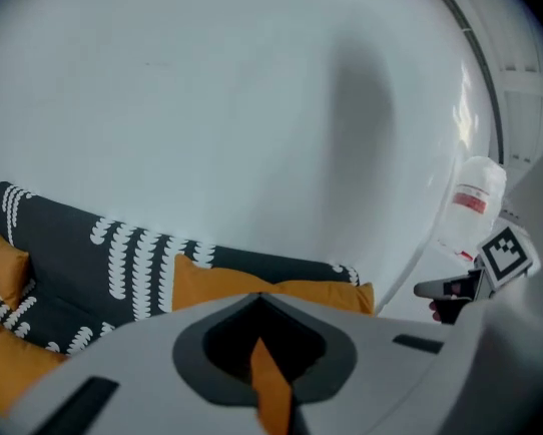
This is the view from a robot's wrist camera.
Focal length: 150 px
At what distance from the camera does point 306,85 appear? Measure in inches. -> about 10.0 inches
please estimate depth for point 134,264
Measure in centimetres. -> about 23.4 centimetres
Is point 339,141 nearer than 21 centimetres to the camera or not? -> no
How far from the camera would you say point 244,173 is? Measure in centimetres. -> about 29.5 centimetres
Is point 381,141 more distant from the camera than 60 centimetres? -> no
